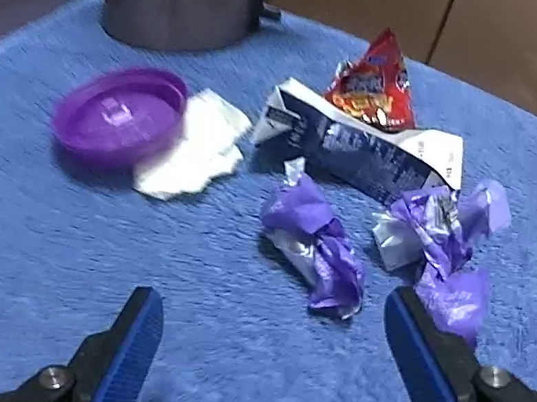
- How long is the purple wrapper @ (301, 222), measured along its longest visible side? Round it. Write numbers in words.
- three inches
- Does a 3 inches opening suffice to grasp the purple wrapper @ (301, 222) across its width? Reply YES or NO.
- YES
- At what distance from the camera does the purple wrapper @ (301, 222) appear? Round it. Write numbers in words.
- seven inches
